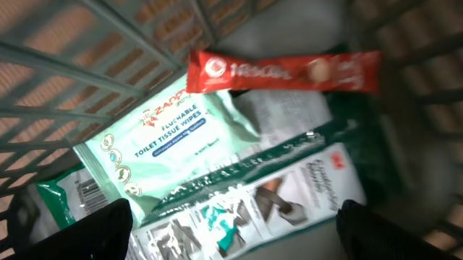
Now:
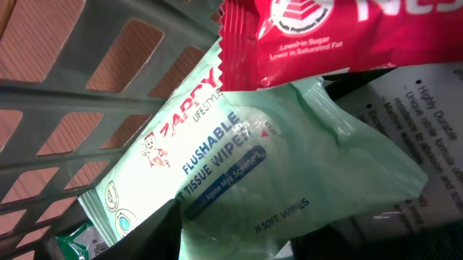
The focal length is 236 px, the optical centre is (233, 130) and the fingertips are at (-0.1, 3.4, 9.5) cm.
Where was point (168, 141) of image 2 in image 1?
[158, 114]
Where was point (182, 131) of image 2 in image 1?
[168, 109]
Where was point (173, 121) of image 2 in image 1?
[163, 105]
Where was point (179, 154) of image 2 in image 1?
[163, 120]
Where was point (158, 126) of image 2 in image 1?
[153, 106]
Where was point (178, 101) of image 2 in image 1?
[167, 96]
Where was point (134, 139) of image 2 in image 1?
[127, 112]
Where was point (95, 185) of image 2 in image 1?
[86, 140]
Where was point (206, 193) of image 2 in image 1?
[172, 140]
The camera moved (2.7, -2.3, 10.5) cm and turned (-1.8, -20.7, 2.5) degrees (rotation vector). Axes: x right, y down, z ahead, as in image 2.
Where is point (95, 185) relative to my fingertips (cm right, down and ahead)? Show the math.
Same point in image 1: (86, 140)
Lens distortion: small
Without the rotation = (86, 140) rotated by (1.8, 20.7, -2.5) degrees = (187, 135)
Disparity in x = 187 - 95 = 92 px
Pixels from centre = 187 - 233 = -46 px
Depth = (focal length · move right - pixels from centre · move ahead) / disparity = (236 · 2.7 - (-46) · 10.5) / 92 = (637.2 - (-483)) / 92 = 1120.2 / 92 = 12.2 cm
Right of the camera = (x - centre x) · depth / focal length = (95 - 233) · 12.2 / 236 = -7.1 cm
Down from the camera = (y - centre y) · depth / focal length = (185 - 130) · 12.2 / 236 = 2.8 cm
Offset = (right, down, depth) - fingertips = (-7.1, 2.8, 12.2) - (-0.1, 3.4, 9.5) = (-7.0, -0.6, 2.7) cm
Between the fingers? no
